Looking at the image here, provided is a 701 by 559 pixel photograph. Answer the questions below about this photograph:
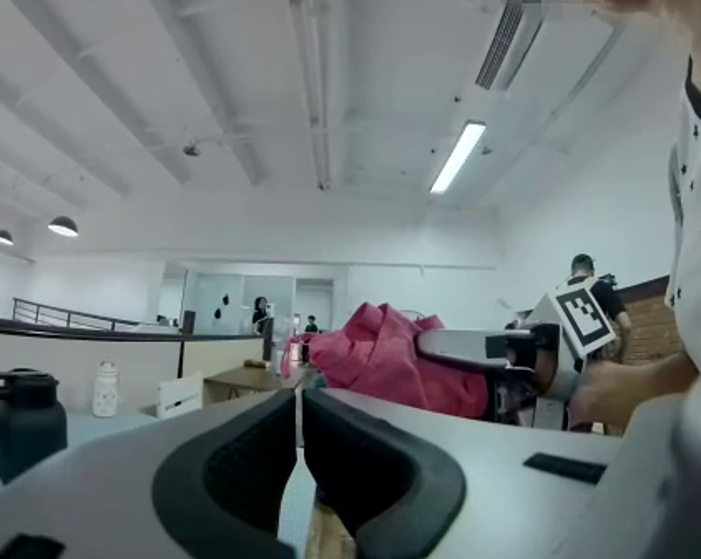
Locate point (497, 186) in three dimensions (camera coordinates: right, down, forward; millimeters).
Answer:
(2362, -1411, 3689)

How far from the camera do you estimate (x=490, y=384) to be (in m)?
0.216

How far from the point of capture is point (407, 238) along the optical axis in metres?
4.025

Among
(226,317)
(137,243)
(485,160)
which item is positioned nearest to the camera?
(485,160)

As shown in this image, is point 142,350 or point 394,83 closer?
point 142,350

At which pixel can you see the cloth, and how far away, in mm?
(381,355), 210 mm

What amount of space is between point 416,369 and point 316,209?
4.068m

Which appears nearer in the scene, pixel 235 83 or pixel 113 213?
pixel 235 83

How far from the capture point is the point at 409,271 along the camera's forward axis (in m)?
3.968

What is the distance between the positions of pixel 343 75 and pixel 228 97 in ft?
4.652

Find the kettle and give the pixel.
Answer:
(22, 427)

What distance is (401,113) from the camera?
2.640m

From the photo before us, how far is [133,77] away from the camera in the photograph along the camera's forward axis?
1.686 metres

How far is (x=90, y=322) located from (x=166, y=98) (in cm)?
421.3

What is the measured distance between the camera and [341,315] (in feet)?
15.024

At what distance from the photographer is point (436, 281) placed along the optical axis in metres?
3.970

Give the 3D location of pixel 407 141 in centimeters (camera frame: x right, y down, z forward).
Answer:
(80.8, -178.5, 307.4)

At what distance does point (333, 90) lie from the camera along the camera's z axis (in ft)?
7.243

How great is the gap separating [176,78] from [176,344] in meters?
2.950
